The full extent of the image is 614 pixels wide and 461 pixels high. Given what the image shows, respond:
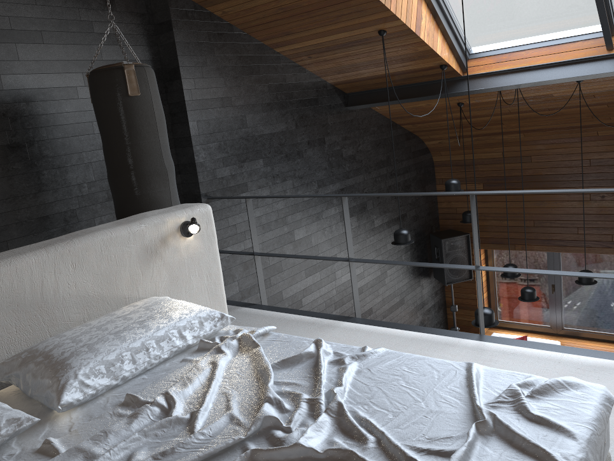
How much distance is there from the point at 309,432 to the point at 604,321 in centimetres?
772

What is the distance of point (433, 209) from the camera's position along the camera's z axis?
843 cm

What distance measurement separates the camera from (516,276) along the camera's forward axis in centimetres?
611

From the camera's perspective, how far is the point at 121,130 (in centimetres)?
347

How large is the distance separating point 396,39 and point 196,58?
5.75 ft

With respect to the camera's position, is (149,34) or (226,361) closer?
(226,361)

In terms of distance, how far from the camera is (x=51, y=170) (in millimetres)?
3882

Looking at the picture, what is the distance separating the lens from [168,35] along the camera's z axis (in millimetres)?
4518

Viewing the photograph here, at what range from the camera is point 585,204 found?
7.33 metres

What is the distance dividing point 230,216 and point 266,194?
0.54 metres

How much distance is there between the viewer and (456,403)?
1656mm

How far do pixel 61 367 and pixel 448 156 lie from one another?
23.2ft

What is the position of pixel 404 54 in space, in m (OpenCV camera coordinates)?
(0.91, -1.65, 5.28)

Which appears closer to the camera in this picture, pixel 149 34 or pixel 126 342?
pixel 126 342

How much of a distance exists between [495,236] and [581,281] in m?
2.34

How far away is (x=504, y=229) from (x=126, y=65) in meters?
6.13

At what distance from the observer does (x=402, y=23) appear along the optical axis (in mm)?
4684

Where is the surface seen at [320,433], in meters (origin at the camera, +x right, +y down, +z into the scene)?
(0.04, 0.56, 1.57)

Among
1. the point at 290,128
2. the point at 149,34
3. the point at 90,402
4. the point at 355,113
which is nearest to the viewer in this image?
the point at 90,402

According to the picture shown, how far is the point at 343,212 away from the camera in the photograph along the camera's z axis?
401 centimetres

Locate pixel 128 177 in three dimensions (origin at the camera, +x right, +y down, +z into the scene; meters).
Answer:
(-1.12, -0.33, 3.53)

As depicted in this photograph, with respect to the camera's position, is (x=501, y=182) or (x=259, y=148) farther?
(x=501, y=182)

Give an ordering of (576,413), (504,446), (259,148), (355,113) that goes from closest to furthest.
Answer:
(504,446)
(576,413)
(259,148)
(355,113)
